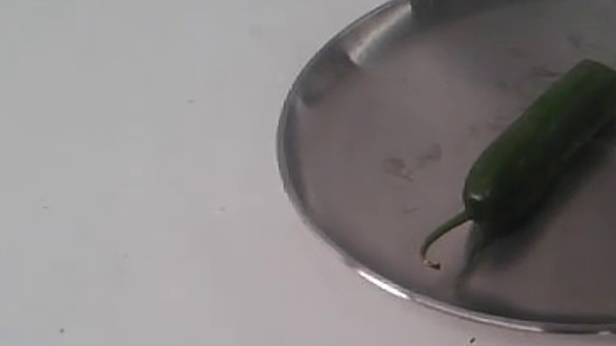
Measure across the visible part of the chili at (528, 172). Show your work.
Real size ~ 3.2 cm
Opposite edges: (493, 142), (550, 191)
Size in the image = sqrt((550 - 493)**2 + (191 - 142)**2) = 75 px
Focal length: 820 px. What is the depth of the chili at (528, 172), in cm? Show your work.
Distance = focal length * real size / size in the image = 820 * 3.2 / 75 = 35.0 cm
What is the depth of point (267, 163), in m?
0.394
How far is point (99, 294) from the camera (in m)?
0.337
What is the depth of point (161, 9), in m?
0.531
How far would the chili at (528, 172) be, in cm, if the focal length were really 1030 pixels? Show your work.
Distance = focal length * real size / size in the image = 1030 * 3.2 / 75 = 43.9 cm
